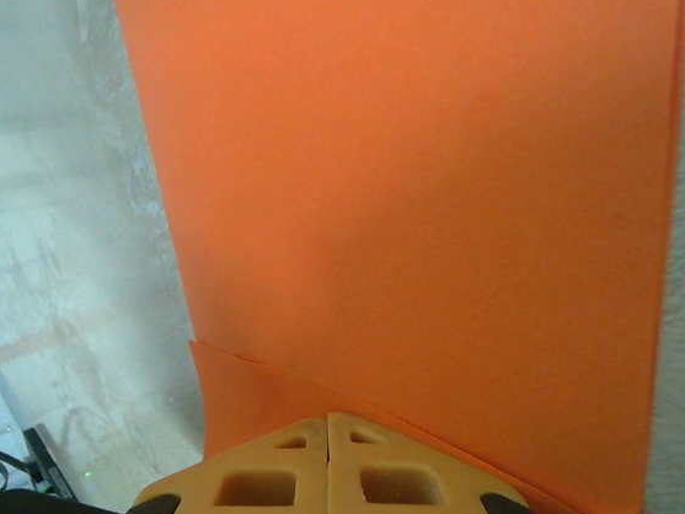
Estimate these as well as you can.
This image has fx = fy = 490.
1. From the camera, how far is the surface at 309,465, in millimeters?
~71 millimetres
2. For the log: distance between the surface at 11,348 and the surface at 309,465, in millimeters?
~450 millimetres
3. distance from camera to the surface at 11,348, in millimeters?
~414 millimetres
